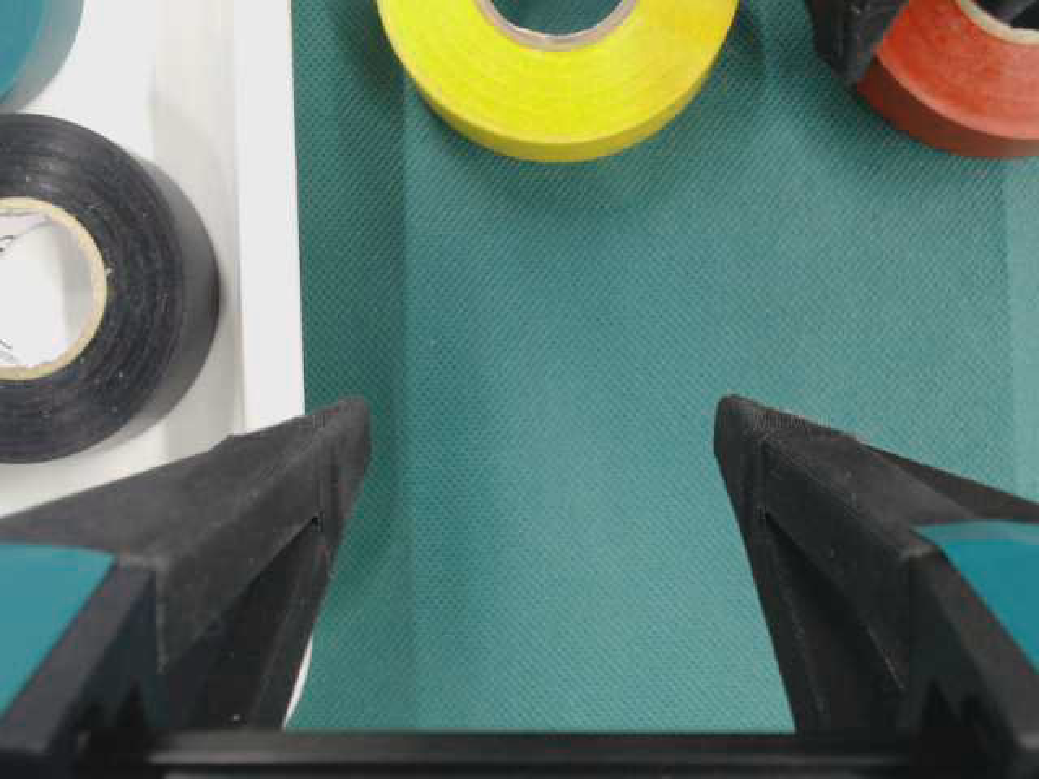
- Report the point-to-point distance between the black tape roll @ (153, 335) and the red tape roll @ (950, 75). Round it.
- 16 centimetres
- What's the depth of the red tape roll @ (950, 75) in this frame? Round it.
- 20 centimetres
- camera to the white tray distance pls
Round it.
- 22 centimetres
